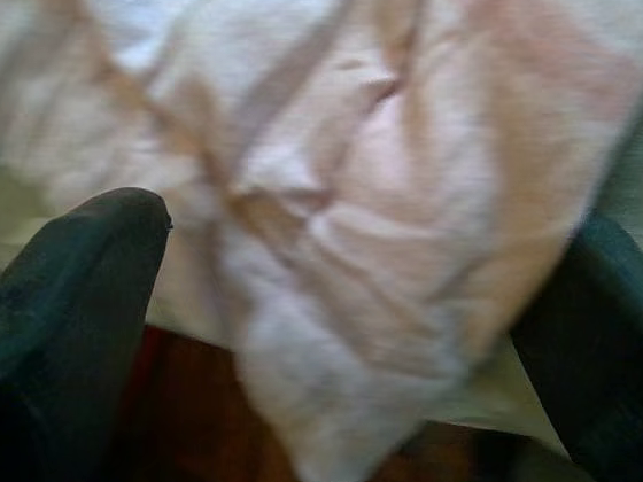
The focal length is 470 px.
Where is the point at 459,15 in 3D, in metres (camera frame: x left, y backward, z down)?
(-0.023, -0.076, -0.038)

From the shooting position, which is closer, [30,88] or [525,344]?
[525,344]

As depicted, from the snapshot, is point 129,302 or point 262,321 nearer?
point 129,302

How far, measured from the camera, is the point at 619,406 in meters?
0.06

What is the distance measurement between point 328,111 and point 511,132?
0.04m

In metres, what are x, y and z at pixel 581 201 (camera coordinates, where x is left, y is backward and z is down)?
(-0.039, -0.068, -0.006)

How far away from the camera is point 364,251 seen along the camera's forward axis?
83 millimetres

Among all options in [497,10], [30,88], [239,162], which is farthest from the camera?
[30,88]

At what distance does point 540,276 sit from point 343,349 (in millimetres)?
39

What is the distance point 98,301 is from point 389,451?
0.221 ft

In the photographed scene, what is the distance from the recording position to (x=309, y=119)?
9.2 centimetres

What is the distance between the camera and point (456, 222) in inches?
2.92

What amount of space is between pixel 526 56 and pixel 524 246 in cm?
2.9

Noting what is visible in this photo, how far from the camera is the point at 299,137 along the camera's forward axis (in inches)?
3.67

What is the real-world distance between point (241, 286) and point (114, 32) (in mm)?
66

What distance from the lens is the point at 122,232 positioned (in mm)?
75

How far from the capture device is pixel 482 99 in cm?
7.5

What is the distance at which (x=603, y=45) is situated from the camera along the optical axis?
0.06 m

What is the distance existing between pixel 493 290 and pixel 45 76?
0.396 feet

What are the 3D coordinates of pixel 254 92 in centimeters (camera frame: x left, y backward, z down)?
(1.4, -9.5, -3.1)

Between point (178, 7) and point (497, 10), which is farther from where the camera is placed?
point (178, 7)

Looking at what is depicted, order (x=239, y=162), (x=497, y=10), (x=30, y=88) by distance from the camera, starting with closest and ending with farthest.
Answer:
(x=497, y=10) < (x=239, y=162) < (x=30, y=88)

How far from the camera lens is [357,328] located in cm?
8.8
